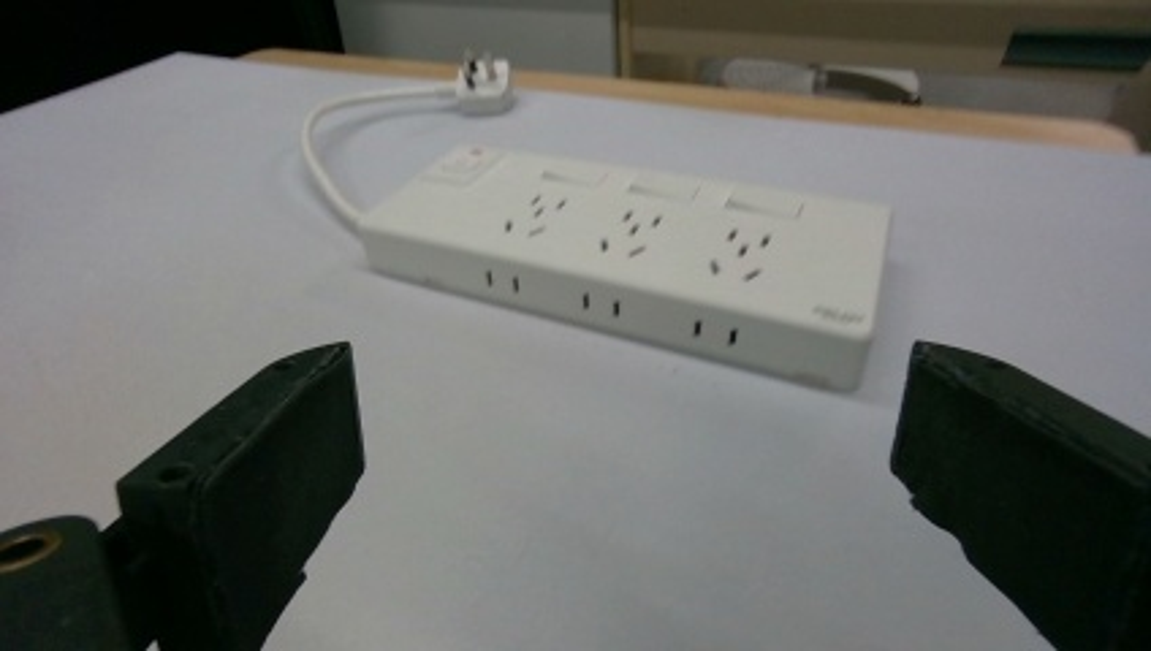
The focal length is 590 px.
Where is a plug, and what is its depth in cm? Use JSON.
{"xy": [484, 96], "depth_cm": 39.5}
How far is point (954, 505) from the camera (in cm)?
8.2
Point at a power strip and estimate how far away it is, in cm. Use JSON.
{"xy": [720, 269], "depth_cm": 21.2}
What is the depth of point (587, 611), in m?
0.15
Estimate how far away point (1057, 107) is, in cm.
142.9
